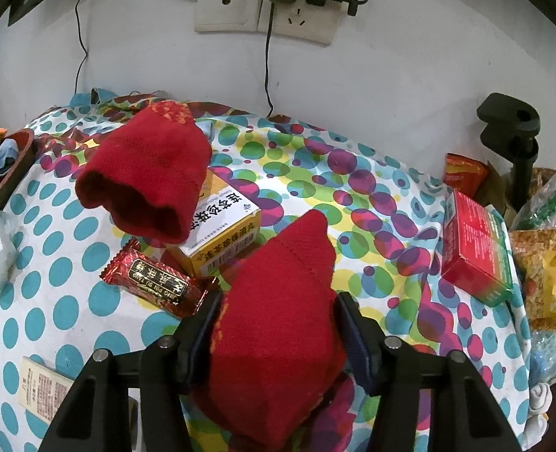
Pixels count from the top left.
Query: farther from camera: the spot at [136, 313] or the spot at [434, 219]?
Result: The spot at [434, 219] is further away.
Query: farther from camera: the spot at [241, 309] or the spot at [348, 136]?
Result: The spot at [348, 136] is further away.
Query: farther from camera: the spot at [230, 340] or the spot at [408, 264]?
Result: The spot at [408, 264] is further away.
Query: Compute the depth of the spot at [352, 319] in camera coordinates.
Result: About 87 millimetres.
